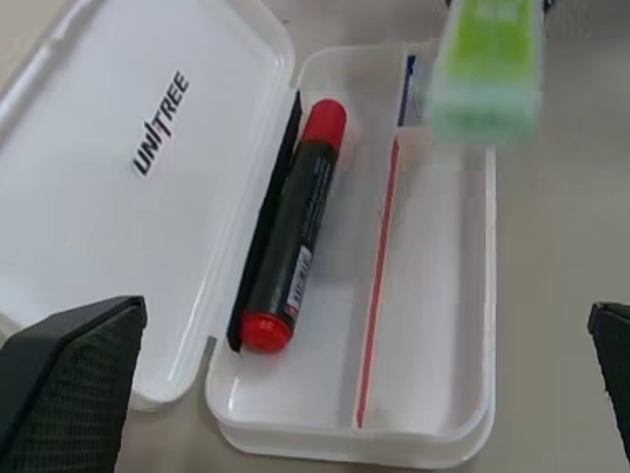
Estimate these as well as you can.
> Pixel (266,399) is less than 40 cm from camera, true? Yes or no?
yes
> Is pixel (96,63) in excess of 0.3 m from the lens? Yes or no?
no
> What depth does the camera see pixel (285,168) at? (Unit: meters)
0.267 m
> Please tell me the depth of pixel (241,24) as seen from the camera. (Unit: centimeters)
27.9 cm
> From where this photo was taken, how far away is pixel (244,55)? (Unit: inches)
10.8 in
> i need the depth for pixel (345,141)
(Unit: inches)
11.4 in
